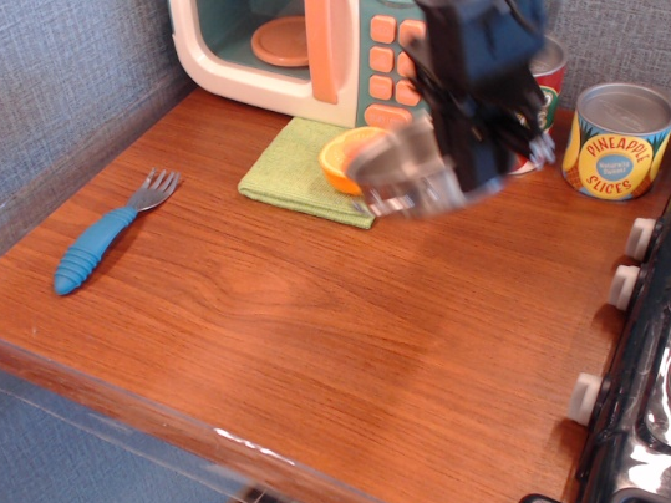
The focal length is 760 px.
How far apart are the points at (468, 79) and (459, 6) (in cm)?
3.5
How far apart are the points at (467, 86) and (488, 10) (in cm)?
3.3
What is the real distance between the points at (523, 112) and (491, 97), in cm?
2.0
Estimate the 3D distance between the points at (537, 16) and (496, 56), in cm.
2.5
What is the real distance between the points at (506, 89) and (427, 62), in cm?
4.9
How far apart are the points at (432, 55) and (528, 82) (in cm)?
4.7
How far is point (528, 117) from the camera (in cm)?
31.8
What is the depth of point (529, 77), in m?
0.334
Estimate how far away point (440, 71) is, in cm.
35.1
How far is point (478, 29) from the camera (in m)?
0.323
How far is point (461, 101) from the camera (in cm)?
36.7
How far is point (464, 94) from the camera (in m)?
0.342
